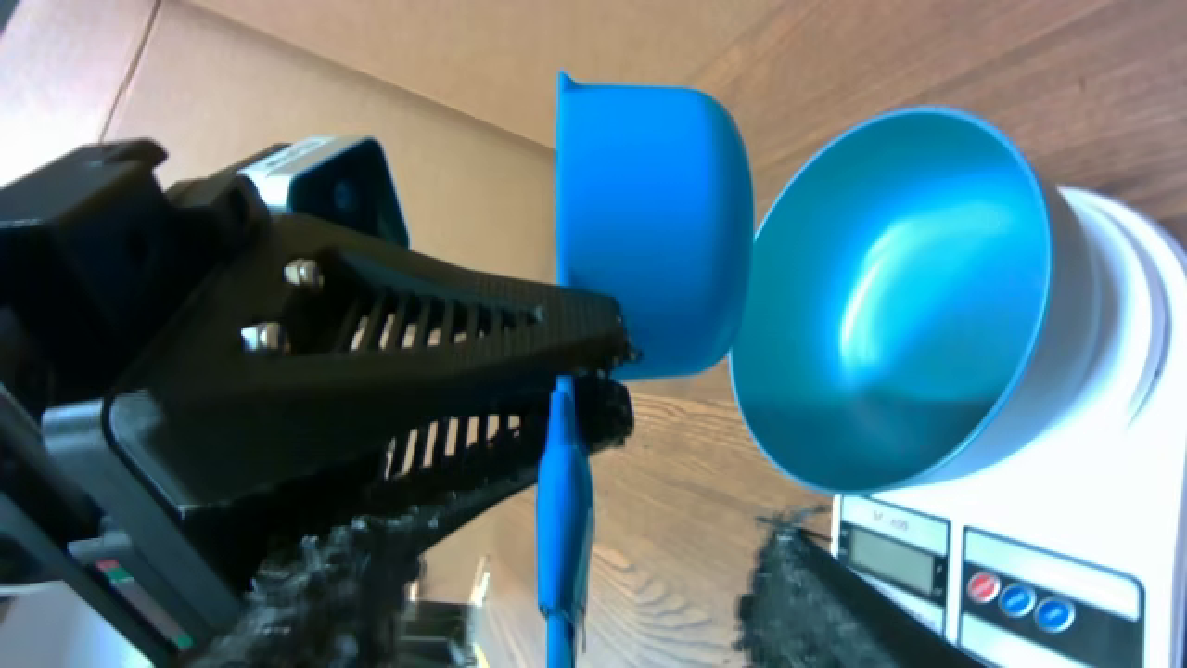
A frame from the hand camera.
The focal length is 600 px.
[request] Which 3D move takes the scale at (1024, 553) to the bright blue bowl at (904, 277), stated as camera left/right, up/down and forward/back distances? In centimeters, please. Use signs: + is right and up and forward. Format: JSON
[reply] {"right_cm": -1.6, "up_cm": 12.1, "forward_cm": 6.6}
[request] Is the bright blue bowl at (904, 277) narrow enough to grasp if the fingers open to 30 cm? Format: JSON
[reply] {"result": true}
